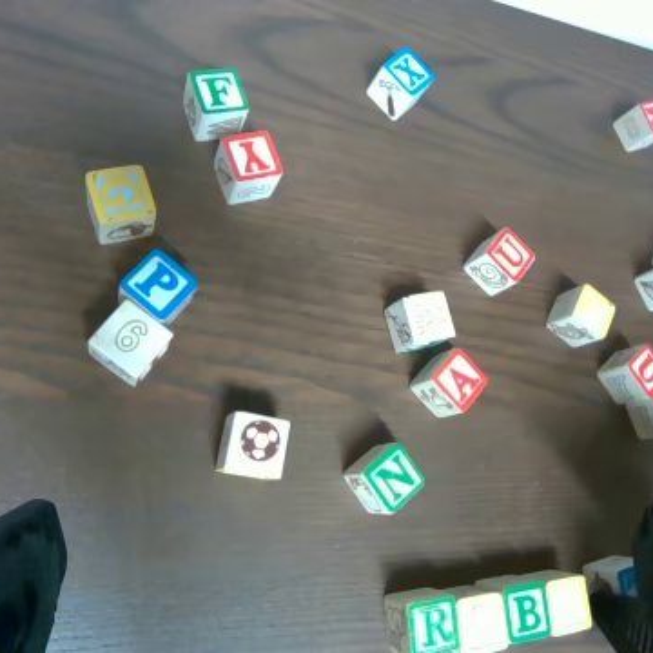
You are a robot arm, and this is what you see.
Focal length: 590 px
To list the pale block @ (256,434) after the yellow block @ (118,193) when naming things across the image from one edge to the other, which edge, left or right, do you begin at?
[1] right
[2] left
[2] left
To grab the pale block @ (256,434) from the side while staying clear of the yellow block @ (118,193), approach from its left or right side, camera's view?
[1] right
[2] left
[1] right
